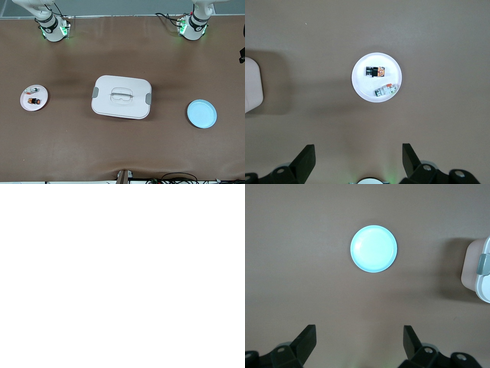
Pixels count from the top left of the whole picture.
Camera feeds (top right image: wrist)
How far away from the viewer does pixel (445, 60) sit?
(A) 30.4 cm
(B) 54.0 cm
B
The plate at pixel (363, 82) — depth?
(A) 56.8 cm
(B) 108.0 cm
A
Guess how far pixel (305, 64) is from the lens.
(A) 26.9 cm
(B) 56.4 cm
B
